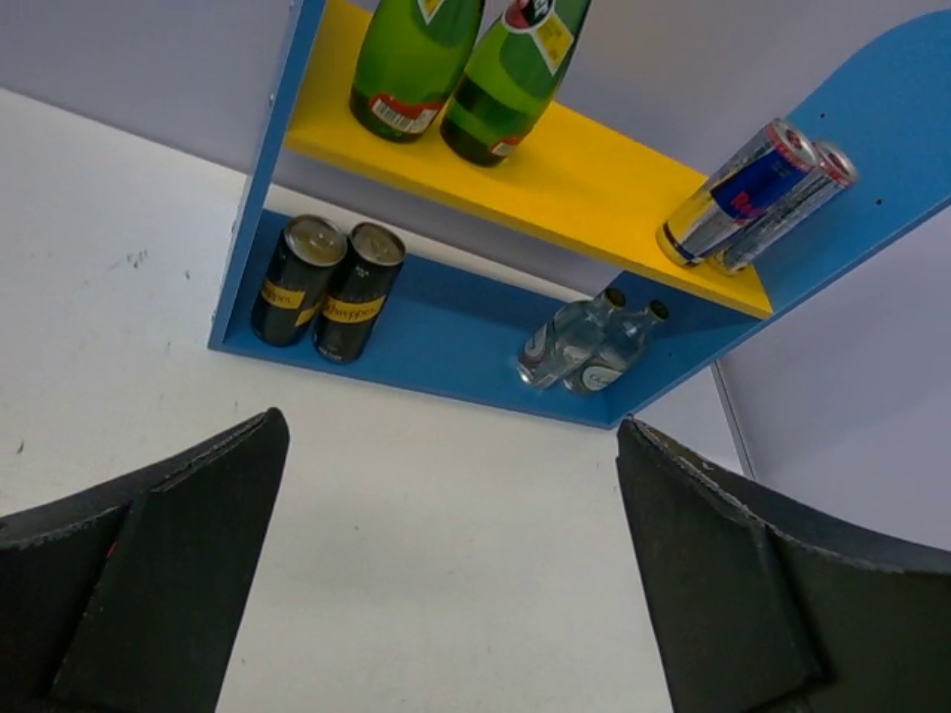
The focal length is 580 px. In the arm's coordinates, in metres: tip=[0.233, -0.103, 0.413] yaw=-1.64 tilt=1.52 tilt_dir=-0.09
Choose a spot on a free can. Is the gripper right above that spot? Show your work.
Free can: pixel (312, 245)
Going straight down, the gripper lands at: (198, 657)
Error right in the picture ≈ -0.014 m, after correcting for the viewing angle (in raw pixels, the point is right of the landing spot)
Error up in the picture ≈ 0.294 m
Picture right, in the arm's axes = (cos(yaw), sin(yaw)) = (cos(-1.64), sin(-1.64)) = (-0.069, -0.998)
Picture up, in the arm's axes = (-sin(yaw), cos(yaw)) = (0.998, -0.069)
Move = error right * picture right + error up * picture up = -0.014 * (-0.069, -0.998) + 0.294 * (0.998, -0.069) = (0.294, -0.006) m
Target = tip + move = (0.233, -0.103) + (0.294, -0.006) = (0.527, -0.109) m
Length of the move = sqrt(0.294^2 + (-0.006)^2) = 0.294 m
Lined up (within 0.02 m)? 0.294 >= 0.02, so no
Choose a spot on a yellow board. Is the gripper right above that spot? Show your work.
Yellow board: pixel (586, 189)
Going straight down, the gripper lands at: (198, 657)
Error right in the picture ≈ 0.188 m
Error up in the picture ≈ 0.365 m
Picture right, in the arm's axes = (cos(yaw), sin(yaw)) = (cos(-1.64), sin(-1.64)) = (-0.069, -0.998)
Picture up, in the arm's axes = (-sin(yaw), cos(yaw)) = (0.998, -0.069)
Move = error right * picture right + error up * picture up = 0.188 * (-0.069, -0.998) + 0.365 * (0.998, -0.069) = (0.351, -0.213) m
Target = tip + move = (0.233, -0.103) + (0.351, -0.213) = (0.584, -0.316) m
Length of the move = sqrt(0.351^2 + (-0.213)^2) = 0.411 m
Lined up (within 0.02 m)? 0.411 >= 0.02, so no
